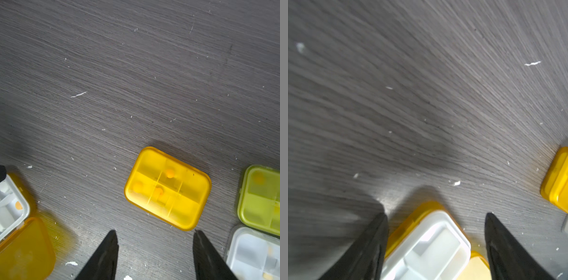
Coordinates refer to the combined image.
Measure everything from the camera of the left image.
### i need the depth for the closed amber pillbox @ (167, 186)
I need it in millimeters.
approximately 196 millimeters

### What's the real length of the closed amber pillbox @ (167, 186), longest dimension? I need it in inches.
approximately 3.8 inches

